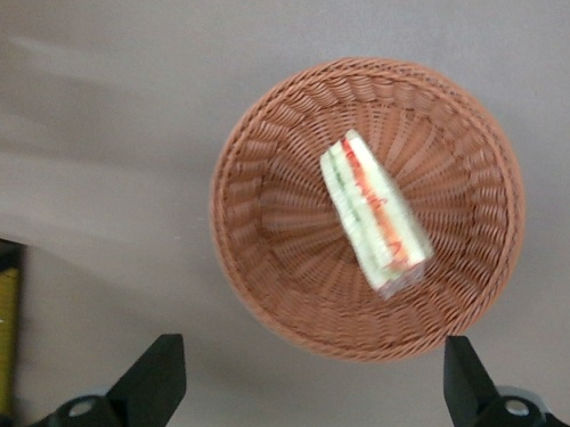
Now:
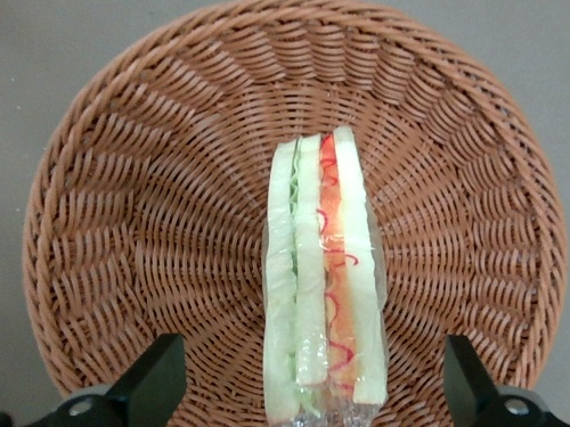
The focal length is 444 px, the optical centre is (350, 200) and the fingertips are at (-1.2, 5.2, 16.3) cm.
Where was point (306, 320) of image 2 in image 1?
[372, 239]
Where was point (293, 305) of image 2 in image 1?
[364, 235]
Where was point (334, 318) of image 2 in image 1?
[385, 232]
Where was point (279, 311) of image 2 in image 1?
[359, 241]
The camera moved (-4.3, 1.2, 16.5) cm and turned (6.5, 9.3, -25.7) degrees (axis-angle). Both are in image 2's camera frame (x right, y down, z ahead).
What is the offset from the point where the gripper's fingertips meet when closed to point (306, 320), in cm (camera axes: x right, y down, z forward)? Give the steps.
In image 1: (372, 239)
Lens distortion: small
Corrected for the turn = (372, 239) rotated by (-6.5, -9.3, 25.7) degrees = (271, 279)
Shift in y = 279 − 320 = -41 px
Pixels from centre = 279 − 200 = 79 px
Depth = (focal length × move down − pixels from centre × move ahead) / shift = (444 × 1.2 − 79 × 16.5) / (-41) = (532.8 − 1303.5) / (-41) = -770.7 / (-41) = 18.8 cm
Right of the camera = (x − centre x) × depth / focal length = (306 − 350) × 18.8 / 444 = -1.9 cm
Down from the camera = (y − centre y) × depth / focal length = (320 − 200) × 18.8 / 444 = 5.1 cm
Offset = (right, down, depth) − fingertips = (-1.9, 5.1, 18.8) − (-1.2, 5.2, 16.3) = (-0.7, -0.1, 2.5) cm
Is that point where the fingertips would close? no
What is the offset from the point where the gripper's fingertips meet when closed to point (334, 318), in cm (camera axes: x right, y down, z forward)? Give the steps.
In image 1: (385, 232)
Lens distortion: small
Corrected for the turn = (385, 232) rotated by (-6.5, -9.3, 25.7) degrees = (286, 278)
Shift in x = 286 − 334 = -48 px
Pixels from centre = 286 − 350 = -64 px
Depth = (focal length × move right − pixels from centre × move ahead) / shift = (444 × (-4.3) − (-64) × 16.5) / (-48) = (-1909.2 − (-1056)) / (-48) = -853.2 / (-48) = 17.8 cm
Right of the camera = (x − centre x) × depth / focal length = (334 − 350) × 17.8 / 444 = -0.6 cm
Down from the camera = (y − centre y) × depth / focal length = (318 − 200) × 17.8 / 444 = 4.7 cm
Offset = (right, down, depth) − fingertips = (-0.6, 4.7, 17.8) − (-1.2, 5.2, 16.3) = (0.6, -0.5, 1.5) cm
Is that point where the fingertips would close? maybe
